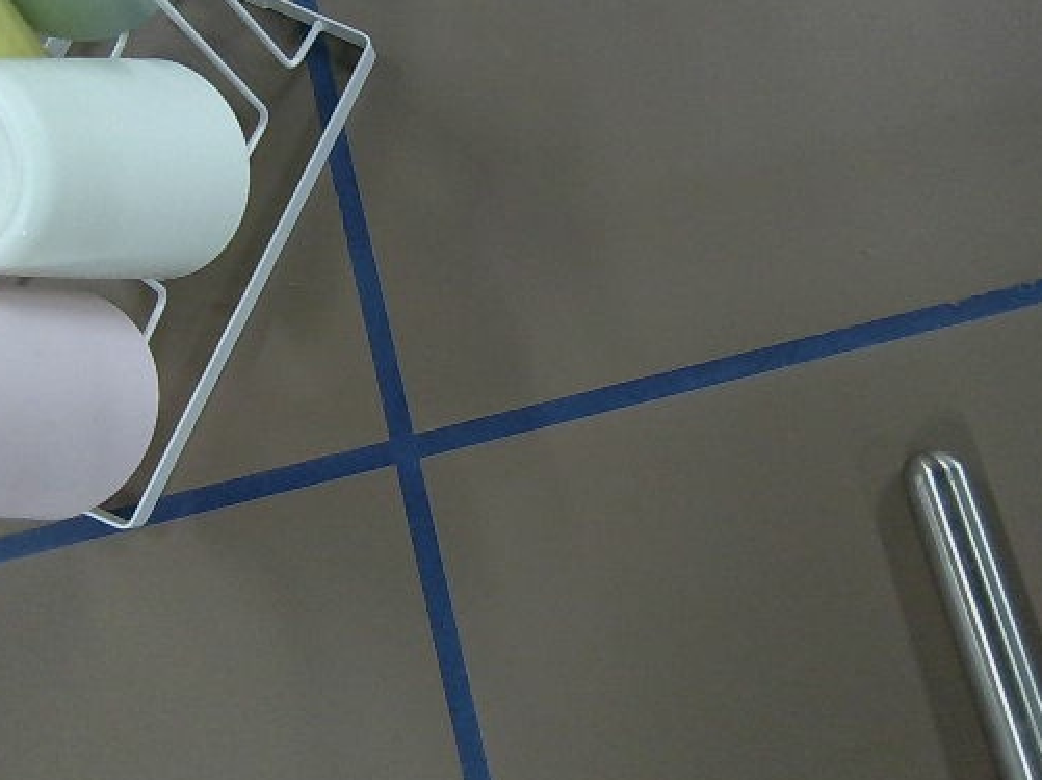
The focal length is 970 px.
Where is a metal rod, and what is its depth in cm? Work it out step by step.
Location: (1016, 691)
Edge pixels: (958, 639), (1025, 615)
Apparent size = √((1025 − 958)² + (639 − 615)²) = 71 px
Physical size ≈ 2.6 cm
Distance = focal length × physical size ÷ apparent size = 970 × 2.6 ÷ 71 = 35.5 cm
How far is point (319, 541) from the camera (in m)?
0.388
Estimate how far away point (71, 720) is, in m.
0.378
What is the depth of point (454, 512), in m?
0.388
